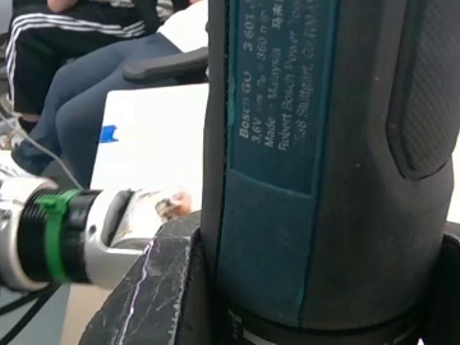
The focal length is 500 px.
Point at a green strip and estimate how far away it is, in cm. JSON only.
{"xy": [54, 206], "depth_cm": 28.5}
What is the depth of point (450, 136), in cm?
6.4
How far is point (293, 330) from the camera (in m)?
0.072
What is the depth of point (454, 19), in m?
0.058
